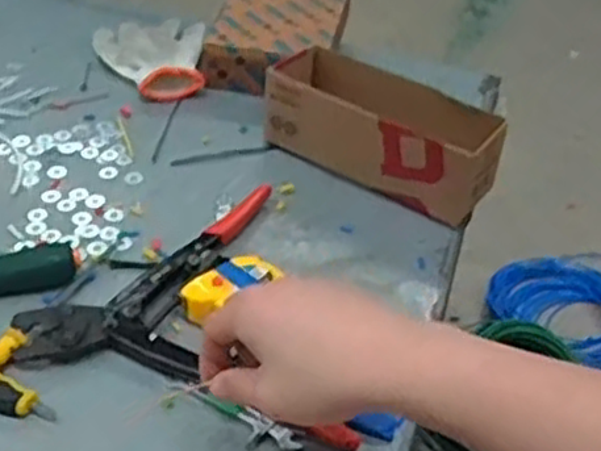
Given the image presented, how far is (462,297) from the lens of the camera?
4.561 ft

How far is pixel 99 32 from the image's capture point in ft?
3.467

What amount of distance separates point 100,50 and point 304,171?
325 millimetres

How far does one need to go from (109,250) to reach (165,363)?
15.2cm

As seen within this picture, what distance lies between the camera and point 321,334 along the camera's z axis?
0.482 metres

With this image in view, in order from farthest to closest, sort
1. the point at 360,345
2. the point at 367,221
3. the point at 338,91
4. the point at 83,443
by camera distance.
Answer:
the point at 338,91
the point at 367,221
the point at 83,443
the point at 360,345

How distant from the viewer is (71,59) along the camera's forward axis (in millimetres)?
1014

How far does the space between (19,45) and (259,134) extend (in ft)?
1.135

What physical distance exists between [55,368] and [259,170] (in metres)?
0.313

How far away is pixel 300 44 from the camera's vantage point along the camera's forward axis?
0.966m

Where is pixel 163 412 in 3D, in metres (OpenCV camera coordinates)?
(-0.097, 0.133, 0.626)

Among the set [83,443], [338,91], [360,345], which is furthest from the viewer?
[338,91]

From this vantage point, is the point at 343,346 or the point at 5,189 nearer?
the point at 343,346

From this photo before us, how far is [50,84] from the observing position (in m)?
0.970

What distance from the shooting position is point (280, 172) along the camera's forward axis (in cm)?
86.7

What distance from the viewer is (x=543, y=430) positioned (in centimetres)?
43.4

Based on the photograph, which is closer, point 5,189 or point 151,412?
point 151,412

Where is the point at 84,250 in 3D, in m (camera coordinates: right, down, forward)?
(-0.186, 0.021, 0.758)

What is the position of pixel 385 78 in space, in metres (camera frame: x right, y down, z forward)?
(0.087, -0.150, 0.873)

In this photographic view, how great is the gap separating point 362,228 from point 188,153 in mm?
205

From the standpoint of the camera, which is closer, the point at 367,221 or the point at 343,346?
the point at 343,346

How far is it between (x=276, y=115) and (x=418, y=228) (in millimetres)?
192

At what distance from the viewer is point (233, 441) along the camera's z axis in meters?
0.607
